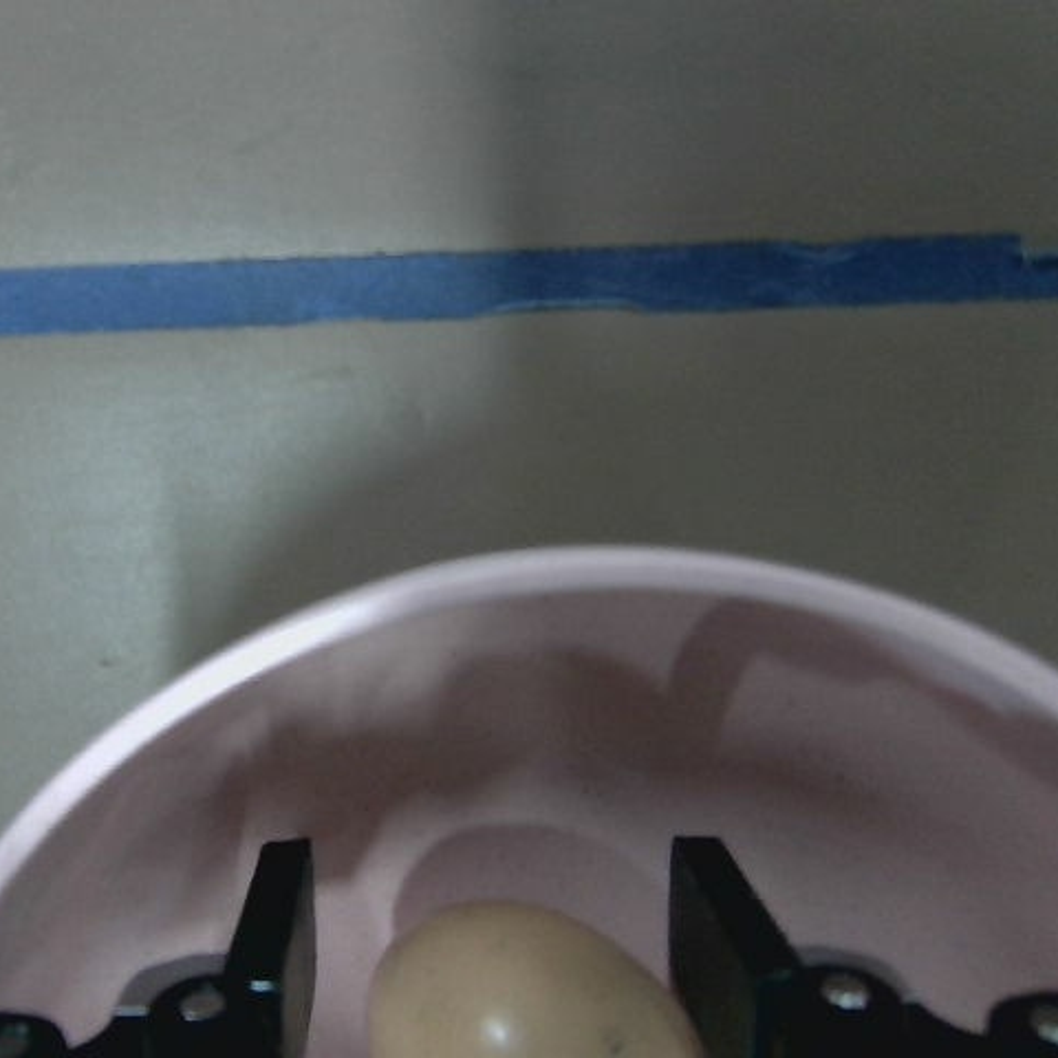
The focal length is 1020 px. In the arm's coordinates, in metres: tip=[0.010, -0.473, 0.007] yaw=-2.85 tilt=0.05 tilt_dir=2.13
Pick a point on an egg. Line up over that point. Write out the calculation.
Egg: at (523, 1003)
Going straight down, the gripper lands at: (488, 899)
Gap right in the picture ≈ 0.004 m
Gap up in the picture ≈ -0.007 m
Picture right, in the arm's axes = (cos(yaw), sin(yaw)) = (cos(-2.85), sin(-2.85)) = (-0.958, -0.287)
Picture up, in the arm's axes = (-sin(yaw), cos(yaw)) = (0.287, -0.958)
Move = gap right * picture right + gap up * picture up = 0.004 * (-0.958, -0.287) + (-0.007) * (0.287, -0.958) = (-0.006, 0.006) m
New position = tip + move = (0.010, -0.473) + (-0.006, 0.006) = (0.004, -0.467) m
Length of the move = sqrt((-0.006)^2 + 0.006^2) = 0.008 m
Lined up before moving (within 0.02 m)? 0.008 < 0.02, so yes
